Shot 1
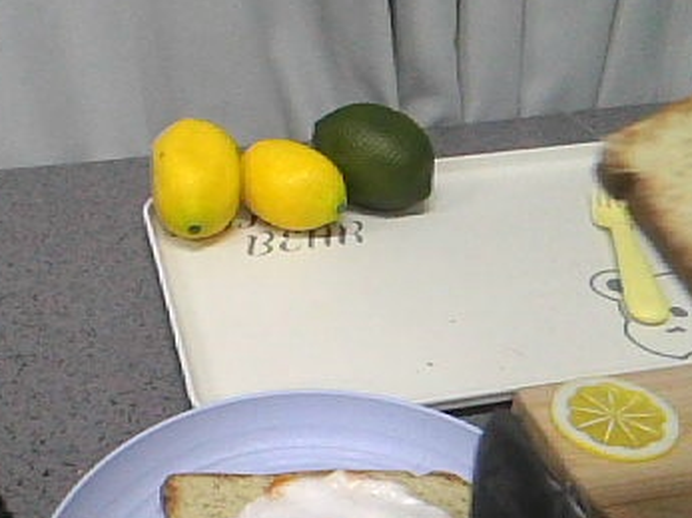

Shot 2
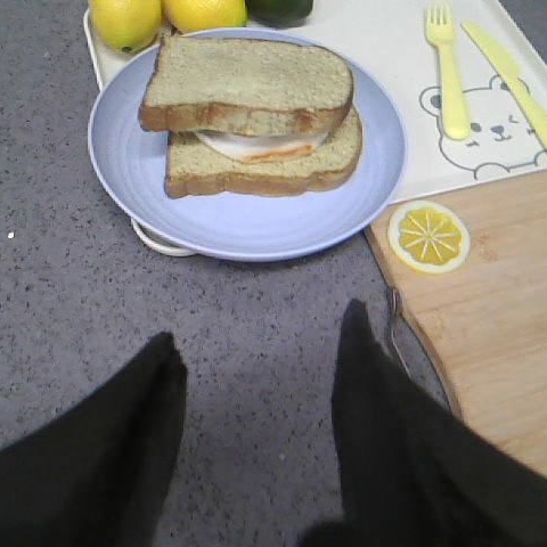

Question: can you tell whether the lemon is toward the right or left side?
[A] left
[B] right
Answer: [B]

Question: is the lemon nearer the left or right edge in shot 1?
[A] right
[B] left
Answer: [B]

